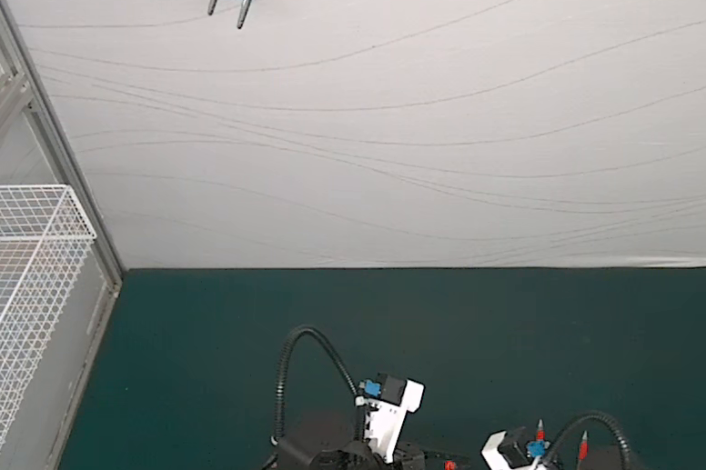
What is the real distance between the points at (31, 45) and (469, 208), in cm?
71.0
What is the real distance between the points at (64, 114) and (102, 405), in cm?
45.9
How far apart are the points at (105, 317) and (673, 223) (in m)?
1.042
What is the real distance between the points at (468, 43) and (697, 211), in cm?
52.8
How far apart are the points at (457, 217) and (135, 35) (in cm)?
57.1
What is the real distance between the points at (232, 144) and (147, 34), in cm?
19.5
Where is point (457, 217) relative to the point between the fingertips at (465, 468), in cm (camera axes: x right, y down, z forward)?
2.1, -36.0, 41.7
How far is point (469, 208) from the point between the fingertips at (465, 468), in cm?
56.7
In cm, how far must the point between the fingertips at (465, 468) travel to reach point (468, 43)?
58.8
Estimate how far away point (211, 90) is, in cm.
99.0
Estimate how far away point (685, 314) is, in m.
1.190
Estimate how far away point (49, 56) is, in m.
0.944
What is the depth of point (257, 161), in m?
1.082
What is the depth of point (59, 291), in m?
0.750
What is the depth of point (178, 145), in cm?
105.3
